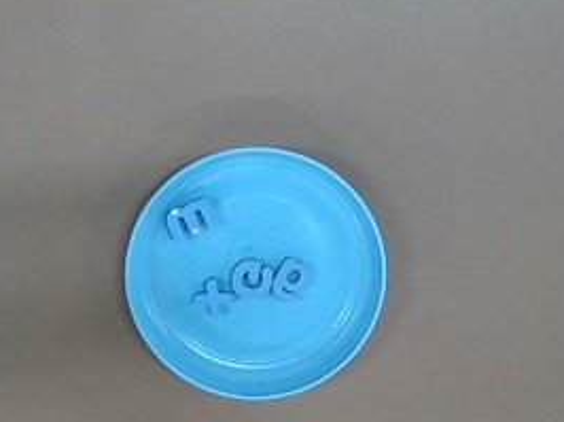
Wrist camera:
[request] Do you know how wide the blue plate at (255, 261) is? Report lengths in inches. Just the number.
[reply] 7.7
